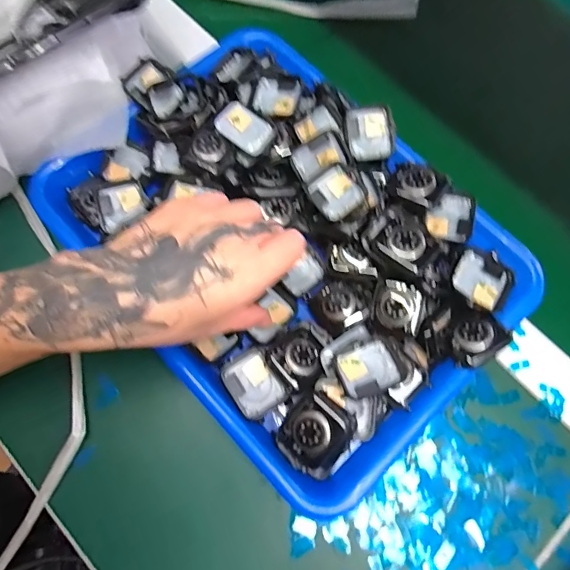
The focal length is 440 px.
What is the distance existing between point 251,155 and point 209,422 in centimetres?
20.6

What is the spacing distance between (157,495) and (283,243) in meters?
0.20

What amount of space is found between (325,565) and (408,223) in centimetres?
23.8

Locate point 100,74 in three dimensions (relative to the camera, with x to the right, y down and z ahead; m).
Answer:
(-0.125, -0.142, 0.300)

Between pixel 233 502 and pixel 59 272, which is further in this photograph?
pixel 233 502

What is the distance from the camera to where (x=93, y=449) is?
0.32m

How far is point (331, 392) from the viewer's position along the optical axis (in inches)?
11.84

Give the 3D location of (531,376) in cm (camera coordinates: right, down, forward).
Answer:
(18.5, 6.9, 33.3)

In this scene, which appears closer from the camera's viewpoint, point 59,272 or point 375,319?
point 59,272

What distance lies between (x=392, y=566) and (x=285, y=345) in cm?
16.2

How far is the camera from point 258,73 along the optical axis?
360 mm

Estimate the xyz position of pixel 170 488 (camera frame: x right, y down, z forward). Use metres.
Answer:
(-0.083, 0.147, 0.321)

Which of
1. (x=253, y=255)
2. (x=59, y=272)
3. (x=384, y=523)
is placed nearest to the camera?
(x=59, y=272)

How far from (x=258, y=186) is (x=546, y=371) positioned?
0.847ft

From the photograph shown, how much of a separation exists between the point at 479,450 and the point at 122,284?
0.27 meters

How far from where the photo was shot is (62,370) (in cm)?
32.3

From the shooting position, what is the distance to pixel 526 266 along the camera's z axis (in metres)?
0.33

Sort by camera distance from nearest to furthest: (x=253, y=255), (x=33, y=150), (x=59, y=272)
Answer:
(x=59, y=272) < (x=253, y=255) < (x=33, y=150)

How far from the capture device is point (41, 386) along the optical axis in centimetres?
31.9

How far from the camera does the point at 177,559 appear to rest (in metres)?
0.30

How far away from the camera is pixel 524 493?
0.31 m

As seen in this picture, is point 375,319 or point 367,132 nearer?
point 375,319

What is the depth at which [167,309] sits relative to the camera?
0.792 feet
